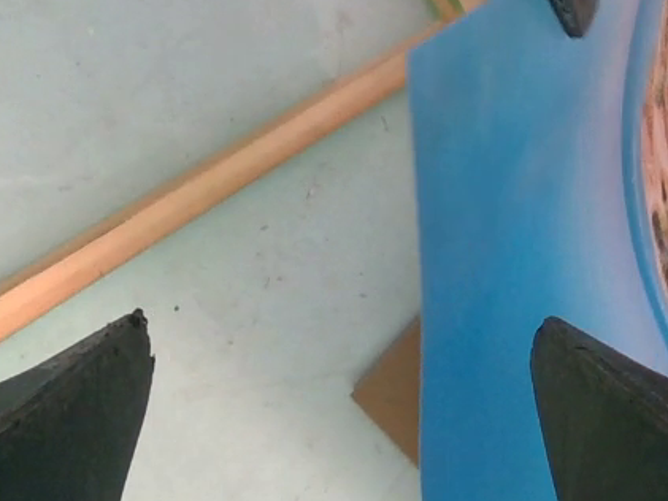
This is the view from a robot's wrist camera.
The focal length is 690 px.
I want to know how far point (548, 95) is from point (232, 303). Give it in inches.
About 6.6 inches.
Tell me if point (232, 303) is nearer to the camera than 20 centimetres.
Nope
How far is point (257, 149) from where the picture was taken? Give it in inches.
Estimated at 12.2 inches.
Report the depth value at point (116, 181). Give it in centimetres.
It's 30.6 centimetres away.
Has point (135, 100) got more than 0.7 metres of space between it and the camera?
Nope
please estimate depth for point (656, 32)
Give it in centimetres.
Roughly 36.4 centimetres.
